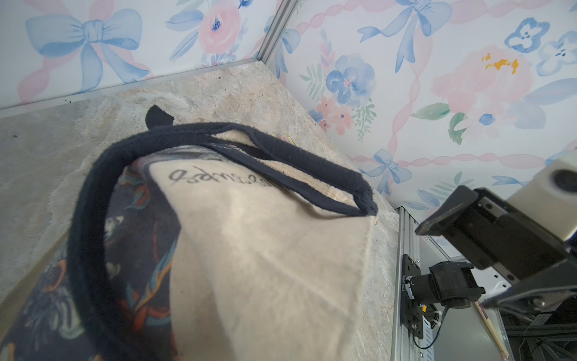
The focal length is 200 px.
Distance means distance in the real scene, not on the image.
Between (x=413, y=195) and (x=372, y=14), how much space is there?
0.540 metres

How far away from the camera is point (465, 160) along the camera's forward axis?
59.2cm

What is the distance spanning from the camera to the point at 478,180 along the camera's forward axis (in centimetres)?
60.4

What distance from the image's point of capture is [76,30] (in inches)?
10.53

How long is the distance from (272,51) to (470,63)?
0.545 metres

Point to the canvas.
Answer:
[265, 250]

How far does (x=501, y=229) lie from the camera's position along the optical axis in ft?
0.699

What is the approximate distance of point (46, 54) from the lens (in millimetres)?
259

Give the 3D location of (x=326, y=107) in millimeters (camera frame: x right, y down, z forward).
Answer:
(144, -245, 696)

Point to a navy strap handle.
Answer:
[87,218]

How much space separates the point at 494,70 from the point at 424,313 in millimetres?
586

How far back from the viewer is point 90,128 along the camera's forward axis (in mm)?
293

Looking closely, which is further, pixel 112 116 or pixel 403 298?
pixel 403 298

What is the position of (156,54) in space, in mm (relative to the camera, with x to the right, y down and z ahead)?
(-244, -230, 383)

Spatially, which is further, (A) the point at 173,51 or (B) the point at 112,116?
(A) the point at 173,51

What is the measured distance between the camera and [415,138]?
621mm

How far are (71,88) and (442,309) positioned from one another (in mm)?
955

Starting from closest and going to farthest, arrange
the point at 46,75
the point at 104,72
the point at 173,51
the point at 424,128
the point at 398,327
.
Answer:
1. the point at 46,75
2. the point at 104,72
3. the point at 173,51
4. the point at 398,327
5. the point at 424,128

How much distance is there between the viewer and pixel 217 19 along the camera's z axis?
44.3 centimetres
